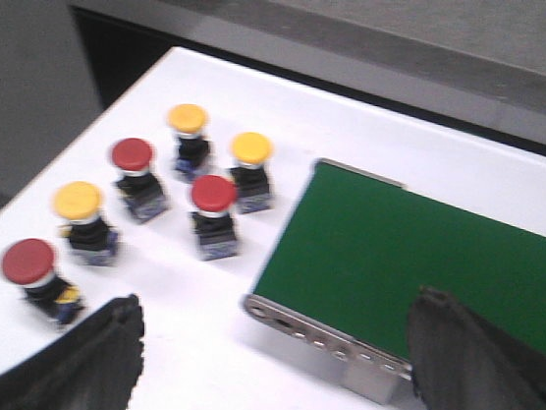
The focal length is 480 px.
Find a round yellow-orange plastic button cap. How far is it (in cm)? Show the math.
Location: (251, 147)
Opposite edges: (232, 147), (272, 147)
Apparent span = 272 − 232 = 40 px
Actual span ≈ 3.5 cm
Depth = focal length × actual span ÷ apparent span = 480 × 3.5 ÷ 40 = 42.0 cm
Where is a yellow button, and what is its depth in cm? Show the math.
Location: (77, 201)
Opposite edges: (53, 200), (100, 200)
Apparent span = 100 − 53 = 47 px
Actual span ≈ 3.5 cm
Depth = focal length × actual span ÷ apparent span = 480 × 3.5 ÷ 47 = 35.7 cm
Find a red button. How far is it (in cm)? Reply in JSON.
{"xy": [27, 263], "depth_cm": 33.6}
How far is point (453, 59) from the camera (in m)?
0.514
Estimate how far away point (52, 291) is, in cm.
35.7
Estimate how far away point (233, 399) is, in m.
0.358
